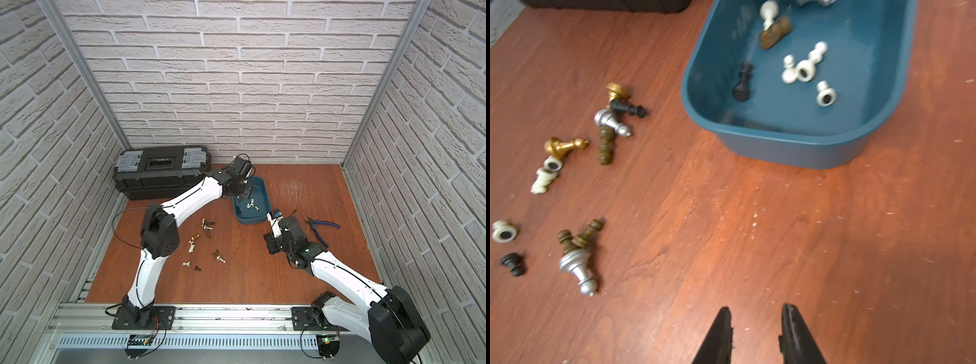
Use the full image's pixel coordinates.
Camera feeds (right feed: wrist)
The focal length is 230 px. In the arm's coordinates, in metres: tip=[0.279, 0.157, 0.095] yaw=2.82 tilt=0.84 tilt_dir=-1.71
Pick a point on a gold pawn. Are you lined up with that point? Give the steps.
Gold pawn: pixel (563, 147)
Going straight down, the gripper lands at: (784, 304)
Offset right in the picture ≈ -0.259 m
Offset up in the picture ≈ 0.154 m
Picture right, in the arm's axes = (cos(yaw), sin(yaw)) = (cos(2.82), sin(2.82)) = (-0.949, 0.316)
Picture up, in the arm's axes = (-sin(yaw), cos(yaw)) = (-0.316, -0.949)
Move = offset right × picture right + offset up × picture up = -0.259 × (-0.949, 0.316) + 0.154 × (-0.316, -0.949) = (0.197, -0.228) m
New position = tip + move = (0.279, 0.157) + (0.197, -0.228) = (0.476, -0.071) m
Distance to move = √(0.197² + (-0.228)²) = 0.301 m
Lined up (within 0.02 m)? 0.301 ≥ 0.02, so no
